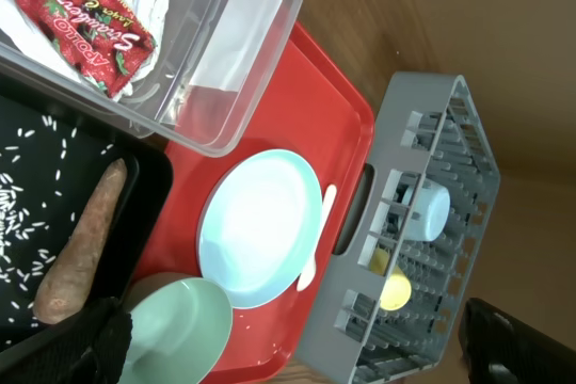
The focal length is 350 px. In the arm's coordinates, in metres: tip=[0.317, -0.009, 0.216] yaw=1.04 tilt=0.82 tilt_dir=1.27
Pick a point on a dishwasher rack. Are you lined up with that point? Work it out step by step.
Dishwasher rack: pixel (352, 353)
Going straight down, the gripper lands at: (64, 174)
Error right in the image ≈ 0.277 m
Error up in the image ≈ -0.282 m
Image right, in the arm's axes = (cos(yaw), sin(yaw)) = (cos(1.04), sin(1.04)) = (0.506, 0.862)
Image up, in the arm's axes = (-sin(yaw), cos(yaw)) = (-0.862, 0.506)
Move = error right × image right + error up × image up = 0.277 × (0.506, 0.862) + (-0.282) × (-0.862, 0.506) = (0.383, 0.096) m
Target = tip + move = (0.317, -0.009) + (0.383, 0.096) = (0.700, 0.087) m
Distance to move = √(0.383² + 0.096²) = 0.395 m
Lined up (within 0.02 m)? 0.395 ≥ 0.02, so no
